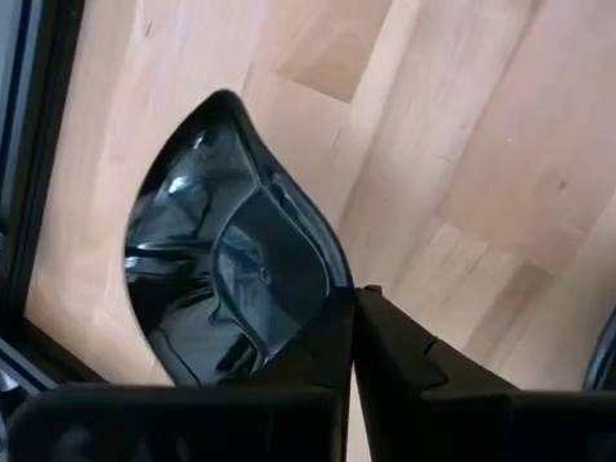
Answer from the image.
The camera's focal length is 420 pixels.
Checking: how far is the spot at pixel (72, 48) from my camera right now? 19.4 cm
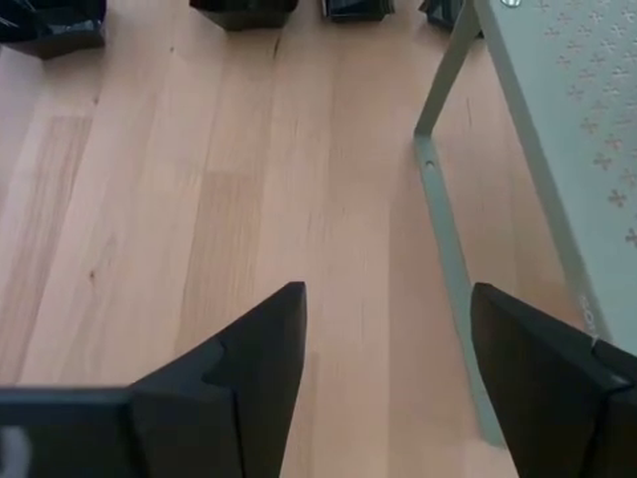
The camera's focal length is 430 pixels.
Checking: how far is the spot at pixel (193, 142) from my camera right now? 34.2 cm
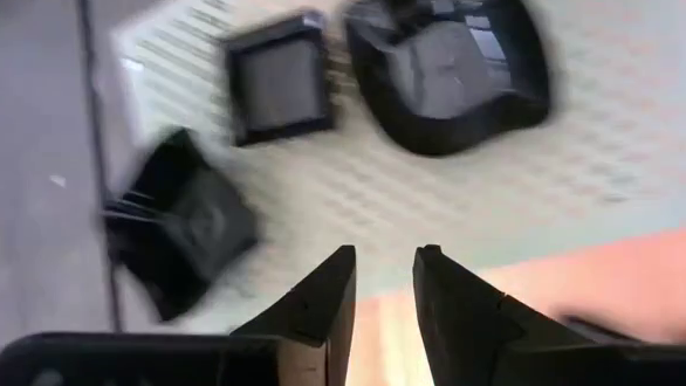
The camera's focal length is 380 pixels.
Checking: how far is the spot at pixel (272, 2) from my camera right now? 24.8 cm
